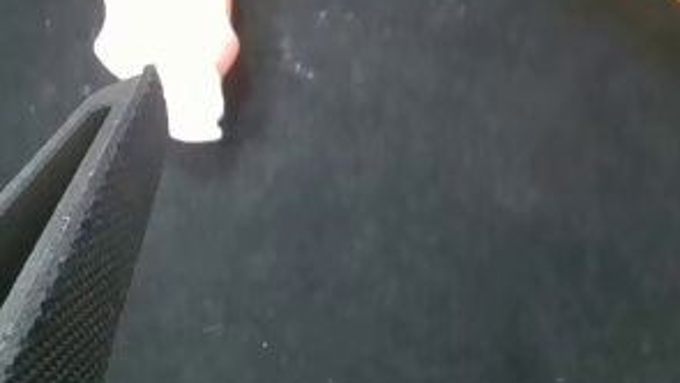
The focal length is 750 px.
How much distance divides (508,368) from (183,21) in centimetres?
16.0

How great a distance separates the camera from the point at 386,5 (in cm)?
27.8

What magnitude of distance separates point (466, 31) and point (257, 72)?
0.080m

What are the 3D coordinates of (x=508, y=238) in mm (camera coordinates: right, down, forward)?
(55, 15, 245)

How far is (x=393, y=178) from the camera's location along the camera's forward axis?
25.9 cm

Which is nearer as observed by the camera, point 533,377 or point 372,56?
point 533,377

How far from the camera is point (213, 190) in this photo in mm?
271

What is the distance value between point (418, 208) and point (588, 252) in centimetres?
5.7

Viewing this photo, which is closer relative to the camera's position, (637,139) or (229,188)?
(637,139)

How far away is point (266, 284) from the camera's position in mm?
257

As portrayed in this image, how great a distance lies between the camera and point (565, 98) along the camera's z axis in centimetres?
25.3

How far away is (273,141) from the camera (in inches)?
10.71

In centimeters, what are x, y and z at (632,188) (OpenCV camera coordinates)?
(9.6, -0.1, 24.1)

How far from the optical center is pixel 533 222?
24.4cm

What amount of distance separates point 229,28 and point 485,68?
0.304ft

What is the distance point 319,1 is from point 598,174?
0.400 ft

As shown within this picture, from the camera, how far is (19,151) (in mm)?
293

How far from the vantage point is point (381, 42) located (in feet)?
0.900

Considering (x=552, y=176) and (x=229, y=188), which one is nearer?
(x=552, y=176)

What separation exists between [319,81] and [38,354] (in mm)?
201

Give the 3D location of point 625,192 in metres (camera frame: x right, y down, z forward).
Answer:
(0.094, 0.000, 0.241)
